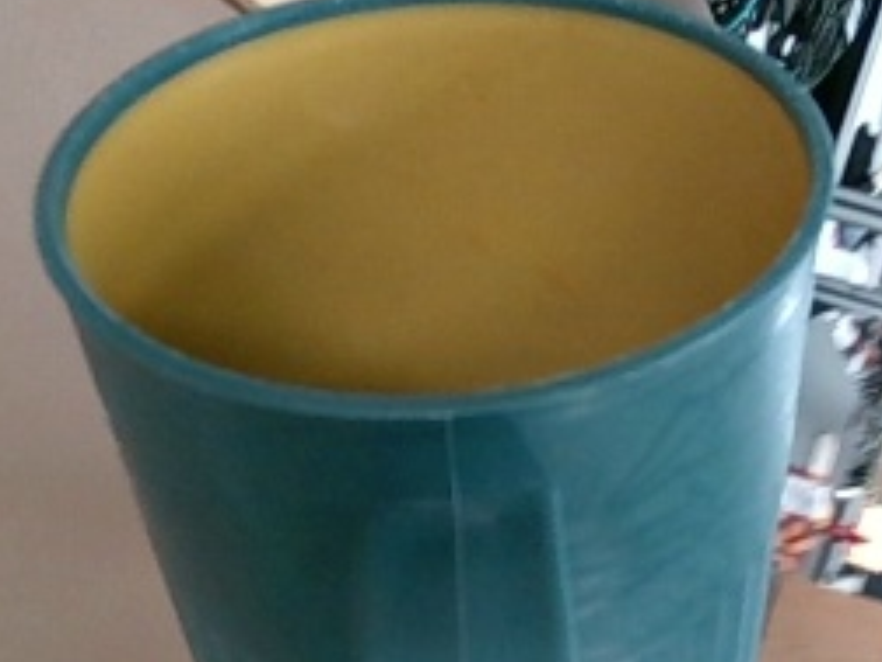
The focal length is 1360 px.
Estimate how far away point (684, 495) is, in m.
0.120
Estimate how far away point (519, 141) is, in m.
0.167
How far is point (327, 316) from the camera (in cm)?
17.0
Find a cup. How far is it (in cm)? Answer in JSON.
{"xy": [432, 267], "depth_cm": 17.3}
